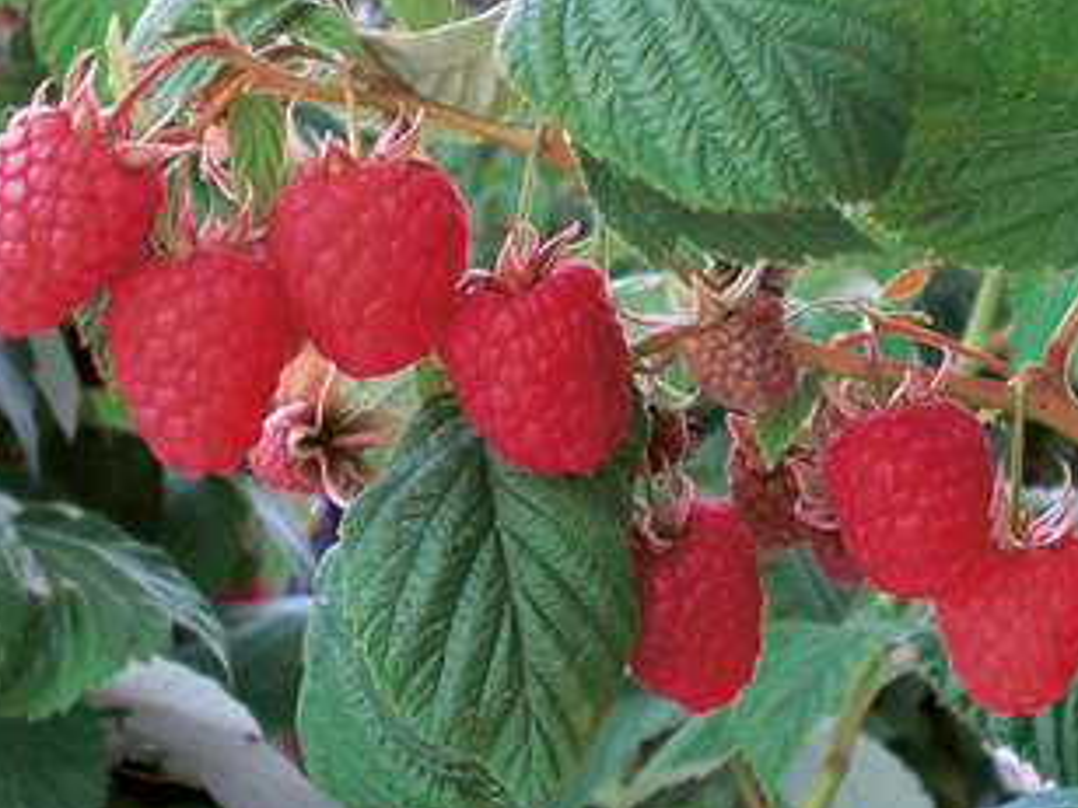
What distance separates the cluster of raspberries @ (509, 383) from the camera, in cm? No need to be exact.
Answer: Somewhere near 31 cm.
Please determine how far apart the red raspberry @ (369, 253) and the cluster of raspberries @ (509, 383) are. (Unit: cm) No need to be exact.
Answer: That's roughly 2 cm.
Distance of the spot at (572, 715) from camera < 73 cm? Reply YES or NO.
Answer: YES
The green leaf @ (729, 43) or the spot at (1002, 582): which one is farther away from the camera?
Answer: The spot at (1002, 582) lies farther out.
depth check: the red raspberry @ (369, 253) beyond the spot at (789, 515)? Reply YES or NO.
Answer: NO
